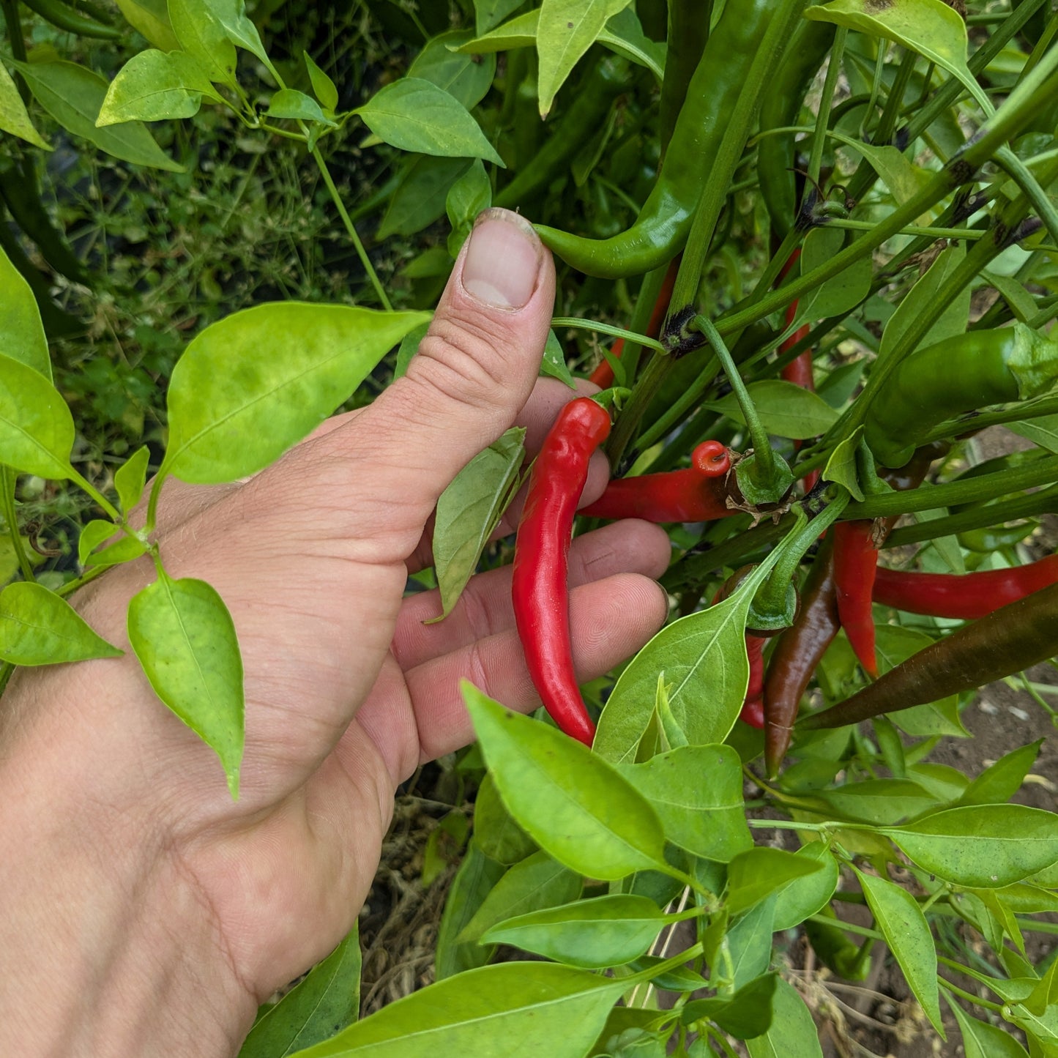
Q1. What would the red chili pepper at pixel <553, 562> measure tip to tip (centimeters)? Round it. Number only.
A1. 9

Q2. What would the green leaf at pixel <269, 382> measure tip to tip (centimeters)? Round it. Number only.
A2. 5

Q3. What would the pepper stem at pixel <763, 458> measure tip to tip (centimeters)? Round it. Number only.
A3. 5

